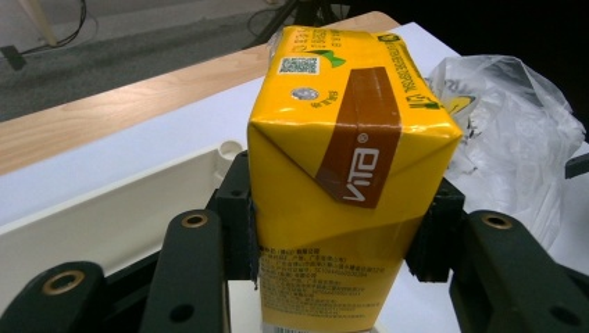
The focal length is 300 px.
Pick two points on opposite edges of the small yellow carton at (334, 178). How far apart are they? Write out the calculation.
True span ≈ 4.3 cm
Edges: (252, 178), (441, 178)
Apparent span = 441 − 252 = 189 px
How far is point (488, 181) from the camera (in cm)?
36.5
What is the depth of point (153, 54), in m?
1.34
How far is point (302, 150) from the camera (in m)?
0.06
